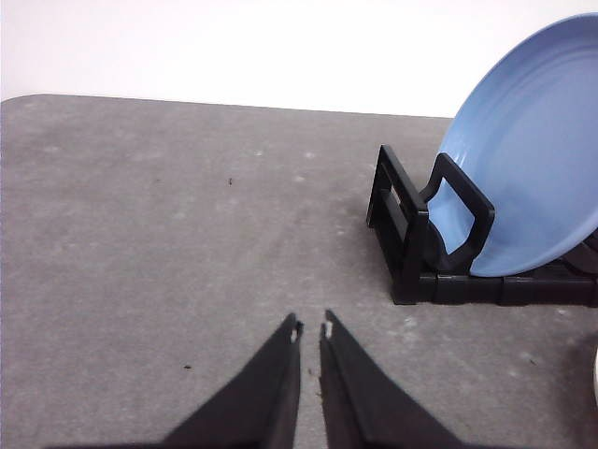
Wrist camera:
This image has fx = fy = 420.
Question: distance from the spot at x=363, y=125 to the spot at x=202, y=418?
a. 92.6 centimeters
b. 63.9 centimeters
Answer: b

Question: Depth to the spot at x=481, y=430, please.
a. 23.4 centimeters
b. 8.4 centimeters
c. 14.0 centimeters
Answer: a

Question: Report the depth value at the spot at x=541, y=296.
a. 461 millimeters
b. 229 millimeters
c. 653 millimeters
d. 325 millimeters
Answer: d

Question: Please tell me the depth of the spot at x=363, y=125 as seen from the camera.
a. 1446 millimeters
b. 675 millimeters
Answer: b

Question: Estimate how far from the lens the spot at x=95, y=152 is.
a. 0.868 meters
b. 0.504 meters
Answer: b

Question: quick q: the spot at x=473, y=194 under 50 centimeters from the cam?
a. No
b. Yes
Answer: b

